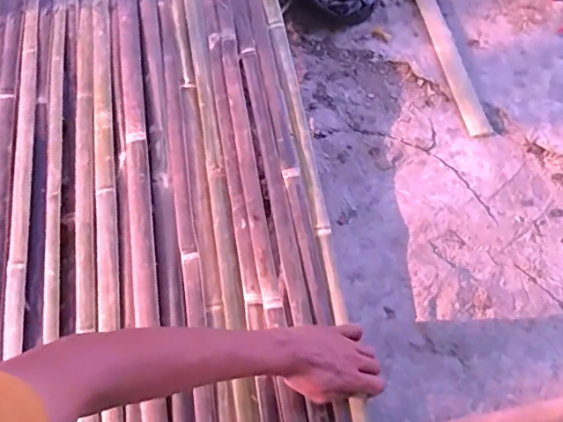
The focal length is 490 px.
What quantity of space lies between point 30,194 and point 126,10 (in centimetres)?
39.7

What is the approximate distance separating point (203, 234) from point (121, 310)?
0.16m

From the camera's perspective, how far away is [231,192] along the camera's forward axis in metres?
0.76

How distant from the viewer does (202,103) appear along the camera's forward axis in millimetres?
817

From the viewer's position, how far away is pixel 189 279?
71.4 cm

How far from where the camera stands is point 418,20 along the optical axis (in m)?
0.99

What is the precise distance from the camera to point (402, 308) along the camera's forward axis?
2.461 feet

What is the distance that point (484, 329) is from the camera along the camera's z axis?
0.75 metres

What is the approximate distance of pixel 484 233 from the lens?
0.81 metres

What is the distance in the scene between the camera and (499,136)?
888 millimetres

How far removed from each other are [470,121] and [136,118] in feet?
1.90

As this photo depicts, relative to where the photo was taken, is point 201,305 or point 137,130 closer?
point 201,305

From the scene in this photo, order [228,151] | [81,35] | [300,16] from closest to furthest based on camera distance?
1. [228,151]
2. [81,35]
3. [300,16]

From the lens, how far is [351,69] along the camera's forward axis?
0.94m

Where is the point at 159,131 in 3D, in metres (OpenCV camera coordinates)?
(-0.205, -0.133, 0.795)

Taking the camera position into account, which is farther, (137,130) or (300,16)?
(300,16)

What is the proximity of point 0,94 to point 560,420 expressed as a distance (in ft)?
3.27

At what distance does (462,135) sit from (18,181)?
2.482ft

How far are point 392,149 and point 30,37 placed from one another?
2.256ft

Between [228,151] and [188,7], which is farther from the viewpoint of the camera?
[188,7]

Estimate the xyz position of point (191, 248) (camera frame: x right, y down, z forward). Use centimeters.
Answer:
(-13.7, 5.5, 73.1)

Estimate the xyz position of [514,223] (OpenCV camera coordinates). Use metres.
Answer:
(0.372, 0.017, 0.821)

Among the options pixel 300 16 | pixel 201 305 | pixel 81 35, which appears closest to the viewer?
pixel 201 305
